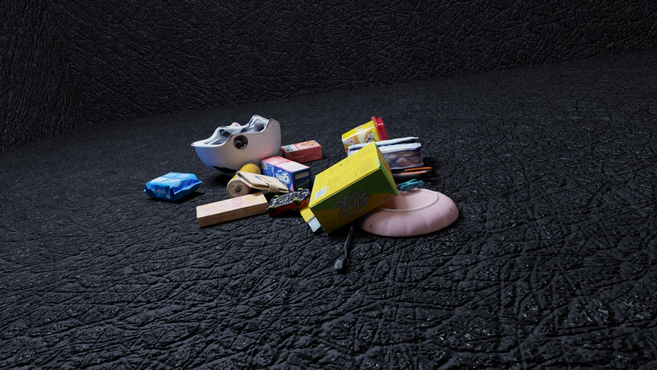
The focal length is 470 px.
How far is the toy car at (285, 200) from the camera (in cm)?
102.6
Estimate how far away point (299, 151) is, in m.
1.460
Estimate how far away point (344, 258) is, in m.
0.813
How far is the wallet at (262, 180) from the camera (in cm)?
115.3
